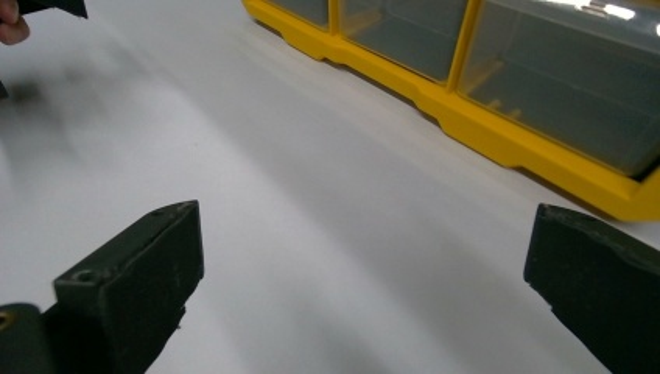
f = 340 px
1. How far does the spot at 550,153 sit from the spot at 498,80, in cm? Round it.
About 5 cm.
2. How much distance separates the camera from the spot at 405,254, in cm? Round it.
Roughly 18 cm.
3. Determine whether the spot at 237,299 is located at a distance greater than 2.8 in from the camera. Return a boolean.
true
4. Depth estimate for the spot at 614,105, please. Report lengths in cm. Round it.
About 17 cm.
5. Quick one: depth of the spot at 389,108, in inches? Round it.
It's roughly 11 in from the lens.
